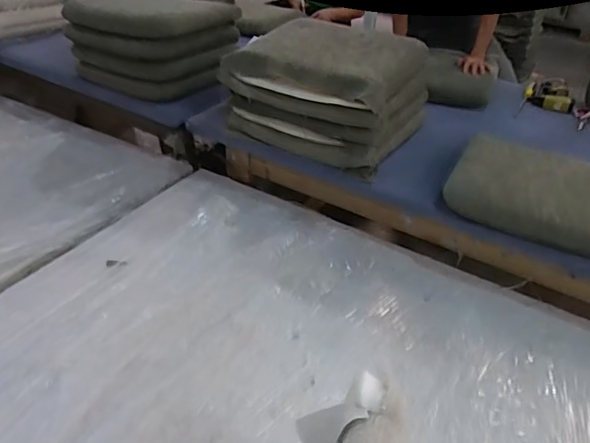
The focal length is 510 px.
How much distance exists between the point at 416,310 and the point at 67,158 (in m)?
1.12

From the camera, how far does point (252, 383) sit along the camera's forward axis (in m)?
0.95

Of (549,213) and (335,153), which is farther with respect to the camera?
(335,153)

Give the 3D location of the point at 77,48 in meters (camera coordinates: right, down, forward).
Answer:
(-0.675, -0.539, 1.579)

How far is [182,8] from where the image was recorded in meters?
1.54

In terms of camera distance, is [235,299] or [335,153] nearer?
[235,299]

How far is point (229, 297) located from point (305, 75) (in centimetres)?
56.4

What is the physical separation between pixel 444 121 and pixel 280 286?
0.76 m

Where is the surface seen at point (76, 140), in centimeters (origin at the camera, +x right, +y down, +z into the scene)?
(-71.1, -26.2, 165.2)

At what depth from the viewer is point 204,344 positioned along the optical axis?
1.01m

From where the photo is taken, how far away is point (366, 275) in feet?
3.94

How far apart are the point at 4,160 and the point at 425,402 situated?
137.5cm

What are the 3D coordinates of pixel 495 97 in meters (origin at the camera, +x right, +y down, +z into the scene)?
(0.674, -0.416, 1.708)

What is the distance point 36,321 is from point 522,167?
1162 mm

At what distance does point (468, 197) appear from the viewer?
3.812ft

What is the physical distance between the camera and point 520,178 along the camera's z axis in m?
1.22

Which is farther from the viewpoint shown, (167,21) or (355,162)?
(167,21)

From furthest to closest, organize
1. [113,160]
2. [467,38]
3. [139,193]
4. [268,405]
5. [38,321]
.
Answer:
[467,38] → [113,160] → [139,193] → [38,321] → [268,405]

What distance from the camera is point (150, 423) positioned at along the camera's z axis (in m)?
0.86

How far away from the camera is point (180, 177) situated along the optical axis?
1.50 metres

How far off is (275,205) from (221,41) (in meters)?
0.63

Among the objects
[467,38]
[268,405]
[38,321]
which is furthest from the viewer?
[467,38]

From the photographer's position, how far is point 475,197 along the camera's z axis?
1.16m
